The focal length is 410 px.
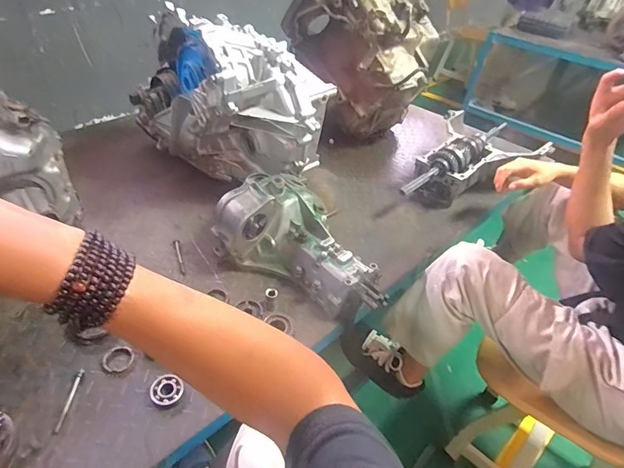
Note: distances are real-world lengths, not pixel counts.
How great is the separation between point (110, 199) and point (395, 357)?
0.863 metres

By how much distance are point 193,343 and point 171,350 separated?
17mm

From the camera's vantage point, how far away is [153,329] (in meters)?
0.284

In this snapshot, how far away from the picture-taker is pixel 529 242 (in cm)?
130.0

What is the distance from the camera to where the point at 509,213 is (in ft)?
4.303

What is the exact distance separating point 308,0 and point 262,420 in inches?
46.54

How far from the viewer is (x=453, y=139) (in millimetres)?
1188

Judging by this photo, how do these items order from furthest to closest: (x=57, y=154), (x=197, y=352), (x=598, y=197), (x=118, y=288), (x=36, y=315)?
1. (x=598, y=197)
2. (x=57, y=154)
3. (x=36, y=315)
4. (x=197, y=352)
5. (x=118, y=288)

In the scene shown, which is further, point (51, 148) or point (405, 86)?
point (405, 86)

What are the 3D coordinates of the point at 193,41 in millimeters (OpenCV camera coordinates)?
(-255, -415, 863)

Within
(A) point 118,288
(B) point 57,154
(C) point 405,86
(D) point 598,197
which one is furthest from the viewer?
(C) point 405,86

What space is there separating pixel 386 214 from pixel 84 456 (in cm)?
81.8

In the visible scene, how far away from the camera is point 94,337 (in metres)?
0.685

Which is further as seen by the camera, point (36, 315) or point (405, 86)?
point (405, 86)

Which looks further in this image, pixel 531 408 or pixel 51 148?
pixel 531 408

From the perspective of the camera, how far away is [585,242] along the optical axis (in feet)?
2.981

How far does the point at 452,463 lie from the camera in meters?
1.277

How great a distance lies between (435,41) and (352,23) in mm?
293

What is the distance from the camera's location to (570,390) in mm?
876

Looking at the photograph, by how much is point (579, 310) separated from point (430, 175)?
453 millimetres

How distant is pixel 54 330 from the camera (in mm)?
692

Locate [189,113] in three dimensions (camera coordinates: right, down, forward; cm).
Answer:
(-28.8, -28.3, 94.0)

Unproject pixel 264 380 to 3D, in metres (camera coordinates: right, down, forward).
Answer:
(-0.037, 0.115, 0.319)
